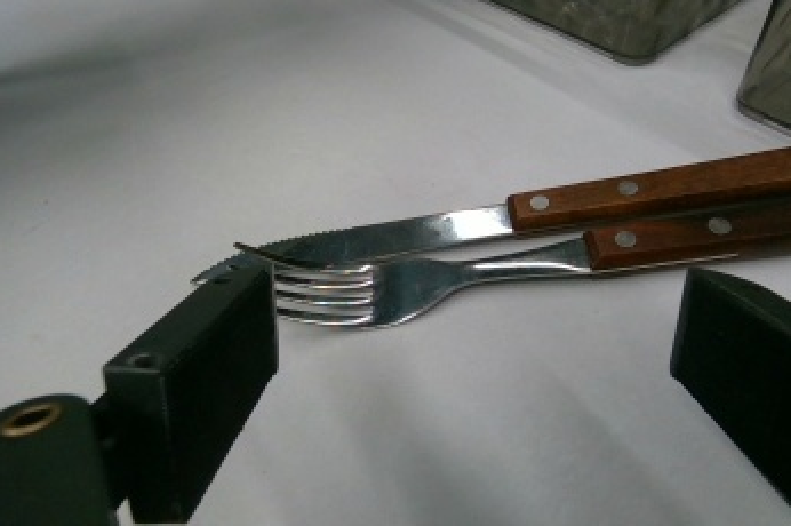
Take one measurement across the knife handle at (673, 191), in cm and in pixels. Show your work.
Real span ≈ 1.3 cm
Edges: (671, 170), (676, 211)
Span in pixels = √((676 − 671)² + (211 − 170)²) = 41 px
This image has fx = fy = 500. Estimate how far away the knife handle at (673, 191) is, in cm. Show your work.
Distance = focal length × real span ÷ span in pixels = 500 × 1.3 ÷ 41 = 15.9 cm
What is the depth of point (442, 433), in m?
0.124
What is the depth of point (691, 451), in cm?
11.3
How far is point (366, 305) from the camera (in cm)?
15.1
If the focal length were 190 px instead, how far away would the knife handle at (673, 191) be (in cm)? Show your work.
Distance = focal length × real span ÷ span in pixels = 190 × 1.3 ÷ 41 = 6.0 cm
